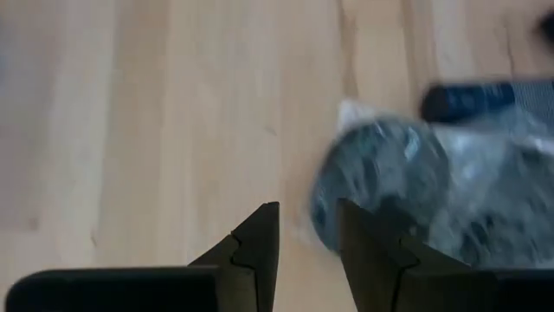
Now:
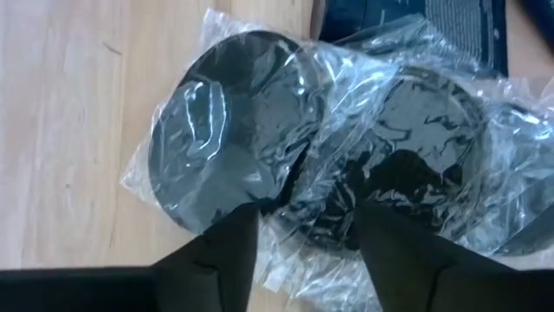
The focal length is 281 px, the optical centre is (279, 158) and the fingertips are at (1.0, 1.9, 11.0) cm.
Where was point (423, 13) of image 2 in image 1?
[516, 103]
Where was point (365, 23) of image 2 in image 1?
[474, 111]
